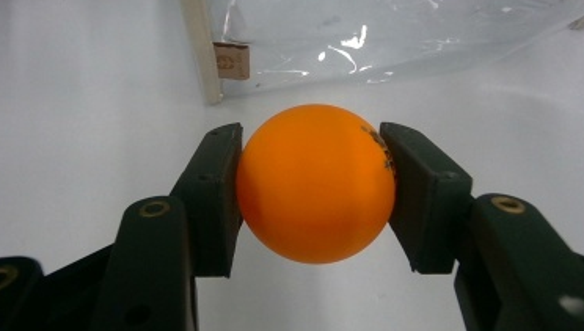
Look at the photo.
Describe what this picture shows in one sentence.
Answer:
A dark gripper holds an orange ball between its two fingers above a white surface, with a clear plastic bag and a thin light-colored strip near the top.
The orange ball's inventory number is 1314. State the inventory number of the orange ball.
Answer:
1314
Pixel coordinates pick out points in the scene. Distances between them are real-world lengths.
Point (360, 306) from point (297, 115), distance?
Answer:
~14.9cm
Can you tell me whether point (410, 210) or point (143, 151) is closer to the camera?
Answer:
Point (410, 210), by the look of it.
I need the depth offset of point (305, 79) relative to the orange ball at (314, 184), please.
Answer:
14.2cm more distance.
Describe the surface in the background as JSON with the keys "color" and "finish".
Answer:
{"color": "white", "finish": "plain"}
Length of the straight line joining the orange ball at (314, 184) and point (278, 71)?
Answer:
About 15.9cm.
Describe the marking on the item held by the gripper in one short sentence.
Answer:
It has a small dark printed marking near its right side.
